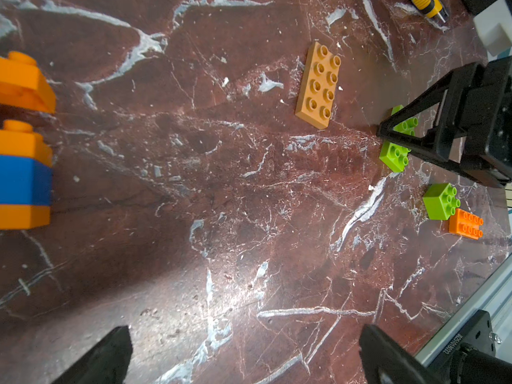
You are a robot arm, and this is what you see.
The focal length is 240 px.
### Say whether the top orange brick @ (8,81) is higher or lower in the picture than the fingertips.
In the picture, the top orange brick @ (8,81) appears higher than the fingertips.

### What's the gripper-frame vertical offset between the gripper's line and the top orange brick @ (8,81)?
Should be 85 mm up.

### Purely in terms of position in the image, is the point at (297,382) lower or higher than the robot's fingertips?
In the image, the point at (297,382) appears lower than the robot's fingertips.

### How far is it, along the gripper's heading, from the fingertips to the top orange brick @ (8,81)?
Still 50 mm.

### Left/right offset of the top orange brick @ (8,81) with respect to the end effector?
From here, 101 mm to the left.

